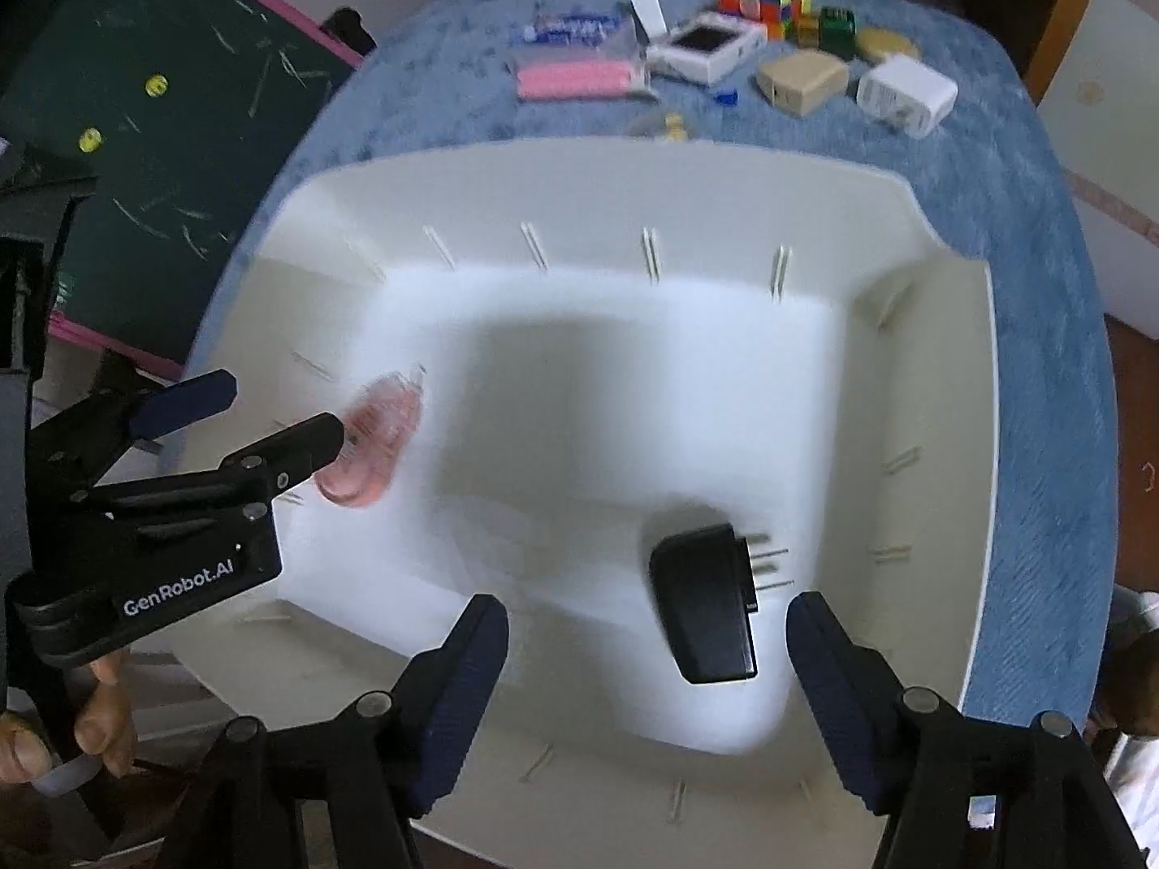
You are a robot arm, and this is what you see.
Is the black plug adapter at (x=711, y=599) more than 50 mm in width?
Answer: no
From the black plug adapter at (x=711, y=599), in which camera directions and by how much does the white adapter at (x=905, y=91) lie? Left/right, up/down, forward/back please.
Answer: 141 mm to the right, then 279 mm up, then 39 mm forward
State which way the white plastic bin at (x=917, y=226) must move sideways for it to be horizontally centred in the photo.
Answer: left
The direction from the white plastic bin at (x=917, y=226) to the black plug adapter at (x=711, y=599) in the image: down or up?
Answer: down
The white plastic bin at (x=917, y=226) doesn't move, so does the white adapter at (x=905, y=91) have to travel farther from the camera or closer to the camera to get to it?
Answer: closer
